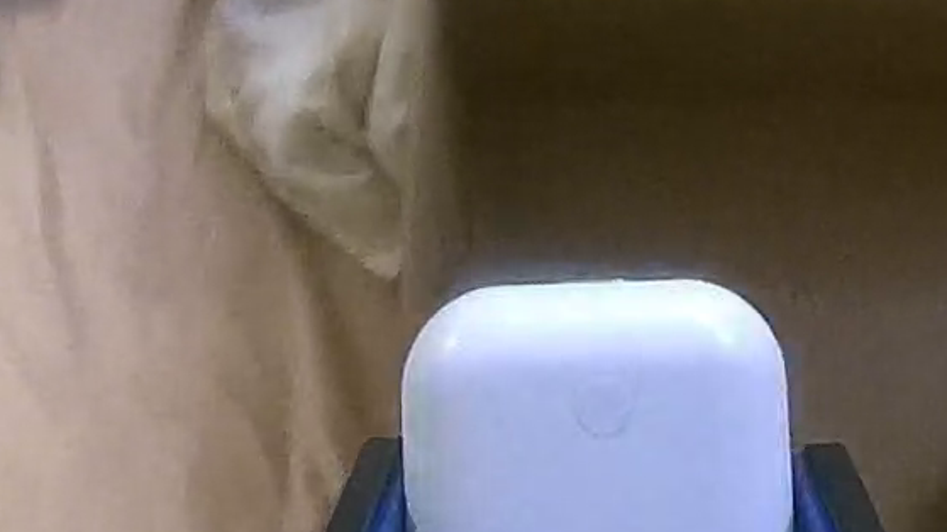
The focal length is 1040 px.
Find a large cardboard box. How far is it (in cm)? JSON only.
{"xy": [912, 7], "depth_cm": 28.1}
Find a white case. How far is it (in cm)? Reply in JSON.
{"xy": [600, 443], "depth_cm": 10.3}
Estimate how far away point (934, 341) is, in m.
0.34
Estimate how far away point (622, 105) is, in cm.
35.6
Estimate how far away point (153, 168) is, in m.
0.40
